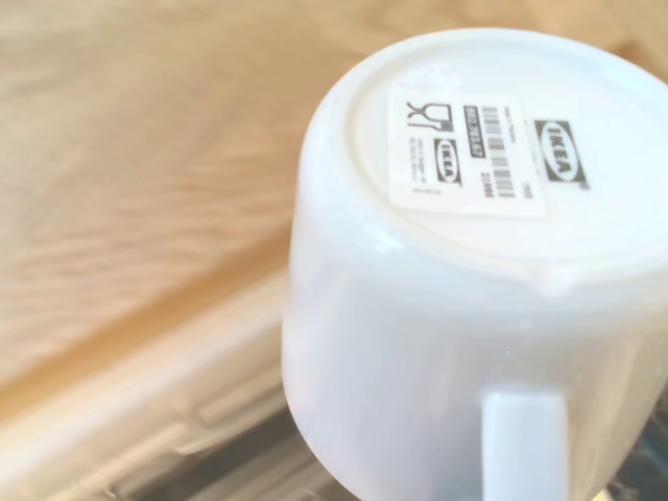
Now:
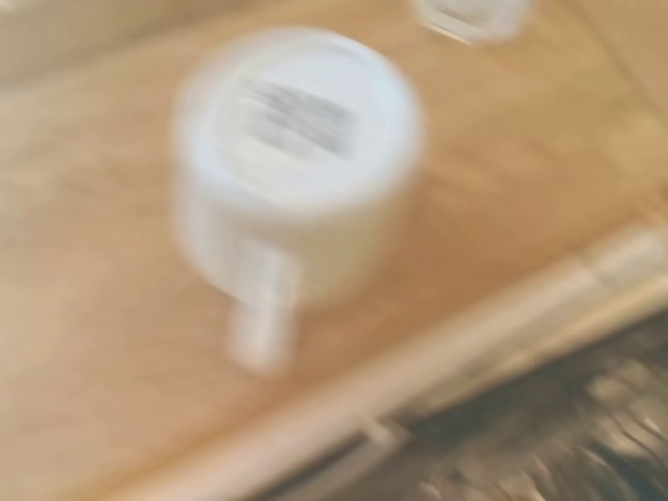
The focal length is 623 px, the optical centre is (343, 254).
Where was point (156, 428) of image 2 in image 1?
[69, 319]
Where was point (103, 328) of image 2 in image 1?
[15, 219]
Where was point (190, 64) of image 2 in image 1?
out of view
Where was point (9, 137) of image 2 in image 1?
out of view
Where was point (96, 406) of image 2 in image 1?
[7, 298]
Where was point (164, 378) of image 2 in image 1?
[78, 270]
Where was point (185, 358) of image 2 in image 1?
[101, 250]
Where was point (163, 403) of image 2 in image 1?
[77, 295]
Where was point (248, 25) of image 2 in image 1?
out of view
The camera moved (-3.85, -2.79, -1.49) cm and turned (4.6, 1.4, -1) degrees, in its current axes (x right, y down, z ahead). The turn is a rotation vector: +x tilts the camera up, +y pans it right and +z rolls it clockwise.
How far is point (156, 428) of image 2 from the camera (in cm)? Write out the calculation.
Same point in image 1: (69, 319)
Lens distortion: small
Corrected for the turn = (69, 319) rotated by (-4.6, -1.4, 1) degrees = (46, 366)
Shift in x = 46 - 156 = -110 px
Pixels from centre = 46 - 343 = -297 px
Depth = (focal length * move right - pixels from centre * move ahead) / shift = (623 * (-3.85) - (-297) * (-1.49)) / (-110) = (-2398.55 - 442.53) / (-110) = -2841.08 / (-110) = 25.8 cm
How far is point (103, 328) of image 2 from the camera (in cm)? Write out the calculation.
Same point in image 1: (15, 219)
Lens distortion: small
Corrected for the turn = (15, 219) rotated by (-4.6, -1.4, 1) degrees = (-4, 263)
Shift in x = -4 - 103 = -107 px
Pixels from centre = -4 - 343 = -347 px
Depth = (focal length * move right - pixels from centre * move ahead) / shift = (623 * (-3.85) - (-347) * (-1.49)) / (-107) = (-2398.55 - 517.03) / (-107) = -2915.58 / (-107) = 27.2 cm
